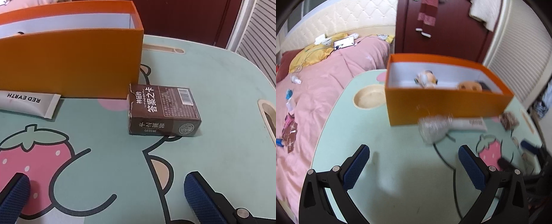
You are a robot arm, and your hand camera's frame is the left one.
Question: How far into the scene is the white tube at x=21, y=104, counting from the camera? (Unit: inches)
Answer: Depth: 5.4 in.

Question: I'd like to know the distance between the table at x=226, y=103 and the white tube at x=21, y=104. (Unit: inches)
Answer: Around 8.1 in, point to point.

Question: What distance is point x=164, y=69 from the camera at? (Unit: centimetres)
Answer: Depth: 21.9 cm.

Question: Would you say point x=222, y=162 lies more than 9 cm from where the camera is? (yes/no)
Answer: Yes

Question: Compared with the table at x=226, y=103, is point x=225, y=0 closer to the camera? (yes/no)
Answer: No

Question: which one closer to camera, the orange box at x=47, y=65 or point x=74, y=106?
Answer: the orange box at x=47, y=65

